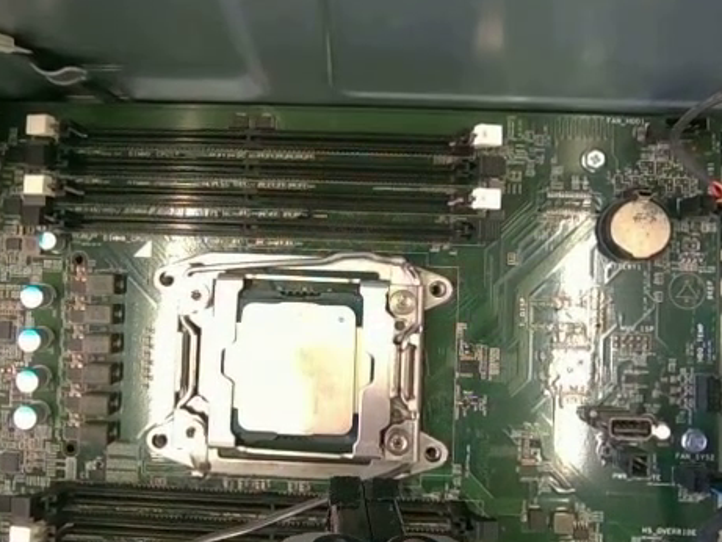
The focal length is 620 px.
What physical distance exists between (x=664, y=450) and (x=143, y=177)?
202 mm

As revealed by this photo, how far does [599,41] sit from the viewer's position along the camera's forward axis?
167mm

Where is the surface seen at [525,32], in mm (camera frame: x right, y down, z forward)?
(42, -61, 162)

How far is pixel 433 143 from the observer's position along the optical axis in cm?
21.5

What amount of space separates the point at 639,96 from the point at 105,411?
0.206 metres

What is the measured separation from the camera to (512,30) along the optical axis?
0.527 ft

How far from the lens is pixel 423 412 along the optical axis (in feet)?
0.701

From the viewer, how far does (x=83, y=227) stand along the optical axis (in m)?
0.212

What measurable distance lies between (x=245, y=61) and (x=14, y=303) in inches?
4.63

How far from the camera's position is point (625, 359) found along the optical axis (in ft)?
0.710

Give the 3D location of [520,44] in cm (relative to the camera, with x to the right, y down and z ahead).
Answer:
(4.3, -6.1, 17.0)

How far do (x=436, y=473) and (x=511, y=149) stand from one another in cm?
11.4

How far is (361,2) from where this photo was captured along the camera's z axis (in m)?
0.147

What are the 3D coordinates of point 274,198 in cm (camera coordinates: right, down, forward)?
(-3.0, -2.5, 21.5)

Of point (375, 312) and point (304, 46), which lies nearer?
point (304, 46)

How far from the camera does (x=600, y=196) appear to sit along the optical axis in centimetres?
21.8

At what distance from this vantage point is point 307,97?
8.42 inches

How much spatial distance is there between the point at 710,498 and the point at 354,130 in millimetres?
173

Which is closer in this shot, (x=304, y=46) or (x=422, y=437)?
(x=304, y=46)
